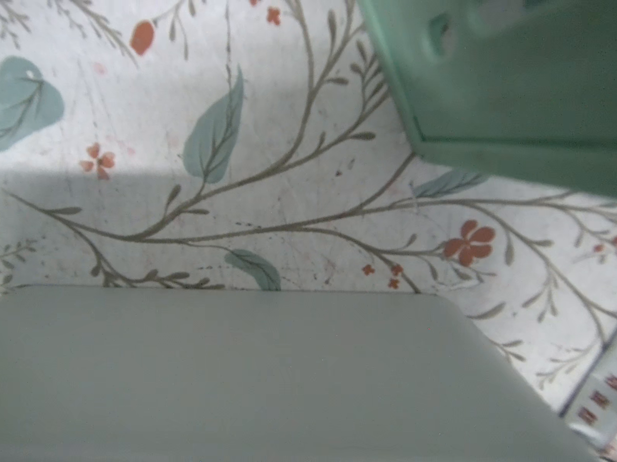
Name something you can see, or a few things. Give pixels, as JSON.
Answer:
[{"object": "mint-green file organizer", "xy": [534, 79]}, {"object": "box wall", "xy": [214, 372]}]

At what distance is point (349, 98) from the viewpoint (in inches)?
3.11

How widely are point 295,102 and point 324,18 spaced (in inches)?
0.86

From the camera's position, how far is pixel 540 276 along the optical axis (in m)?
0.099

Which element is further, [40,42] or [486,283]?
[486,283]

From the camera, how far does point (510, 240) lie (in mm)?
94

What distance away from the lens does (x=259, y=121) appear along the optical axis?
8.0cm

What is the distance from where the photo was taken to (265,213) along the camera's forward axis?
89 mm

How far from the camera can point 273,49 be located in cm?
7.4

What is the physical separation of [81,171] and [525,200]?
0.148 metres

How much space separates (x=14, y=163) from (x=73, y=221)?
0.024m

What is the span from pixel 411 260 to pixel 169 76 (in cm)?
9.7

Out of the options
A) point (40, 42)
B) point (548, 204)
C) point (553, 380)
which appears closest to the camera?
point (40, 42)

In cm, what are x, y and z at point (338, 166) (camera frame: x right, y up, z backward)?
(0.9, 2.0, -8.5)

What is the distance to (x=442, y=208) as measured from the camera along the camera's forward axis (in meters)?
0.090

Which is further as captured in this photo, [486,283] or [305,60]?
[486,283]

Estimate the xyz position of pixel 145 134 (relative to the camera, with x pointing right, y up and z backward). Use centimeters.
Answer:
(-5.2, 2.9, -7.9)

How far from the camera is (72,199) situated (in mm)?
84
